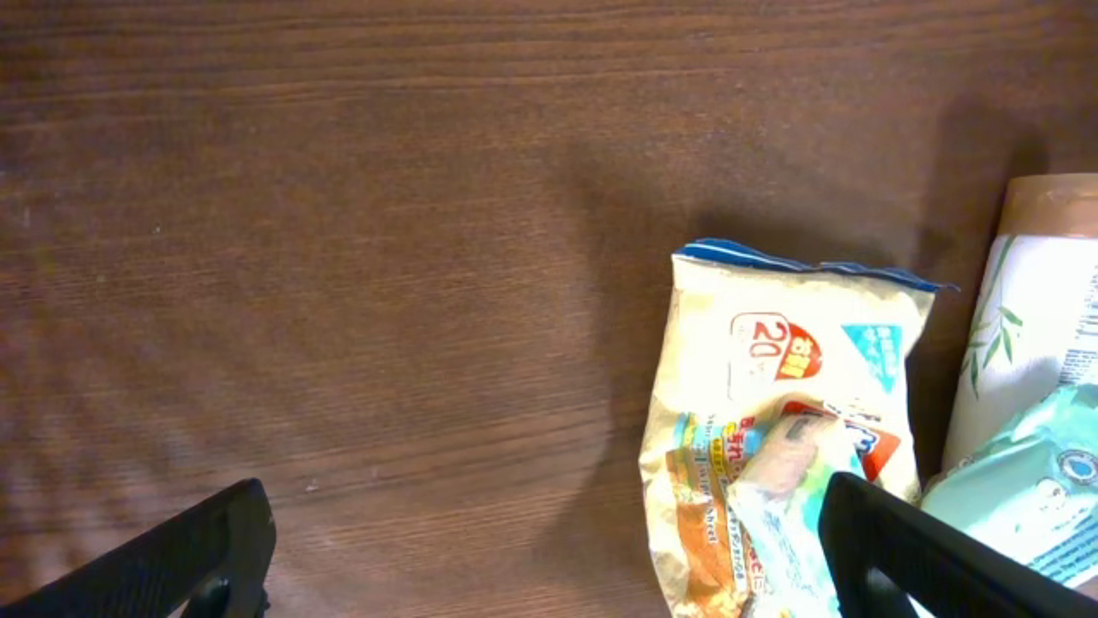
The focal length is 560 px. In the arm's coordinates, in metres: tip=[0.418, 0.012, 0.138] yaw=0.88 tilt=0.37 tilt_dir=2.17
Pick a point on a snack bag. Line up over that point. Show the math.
Snack bag: at (790, 428)
Going straight down, the gripper lands at: (513, 352)
Error right in the image ≈ 0.106 m
Error up in the image ≈ -0.024 m
Image right, in the arm's axes = (cos(yaw), sin(yaw)) = (cos(0.88), sin(0.88)) = (0.637, 0.771)
Image up, in the arm's axes = (-sin(yaw), cos(yaw)) = (-0.771, 0.637)
Move = error right · image right + error up · image up = 0.106 · (0.637, 0.771) + (-0.024) · (-0.771, 0.637) = (0.086, 0.066) m
Target = tip + move = (0.418, 0.012) + (0.086, 0.066) = (0.504, 0.078) m
Distance to move = √(0.086² + 0.066²) = 0.108 m
Already lined up (within 0.02 m)? 0.108 ≥ 0.02, so no
